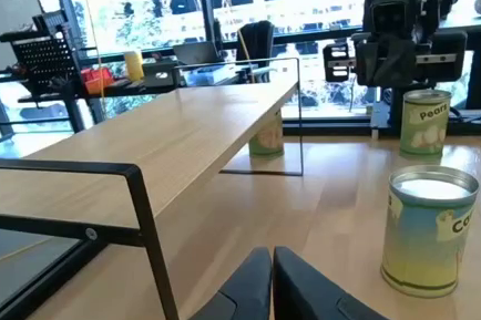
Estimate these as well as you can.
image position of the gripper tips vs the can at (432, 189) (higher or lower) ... lower
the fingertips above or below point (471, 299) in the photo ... above
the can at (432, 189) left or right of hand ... right
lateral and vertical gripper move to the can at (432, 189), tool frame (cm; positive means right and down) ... 15, 4
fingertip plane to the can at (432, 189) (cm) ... 19
